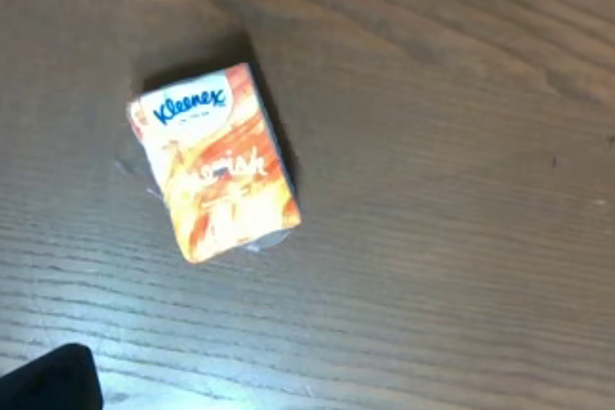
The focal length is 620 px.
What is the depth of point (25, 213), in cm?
27.0
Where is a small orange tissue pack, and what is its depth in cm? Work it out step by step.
Pixel: (200, 120)
Endpoints: (184, 79), (244, 246)
Apparent size = √((244 - 184)² + (246 - 79)²) = 177 px
Physical size ≈ 7.4 cm
Depth = focal length · physical size / apparent size = 620 · 7.4 / 177 = 25.9 cm
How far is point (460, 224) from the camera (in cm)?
32.5
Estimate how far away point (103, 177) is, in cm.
27.7
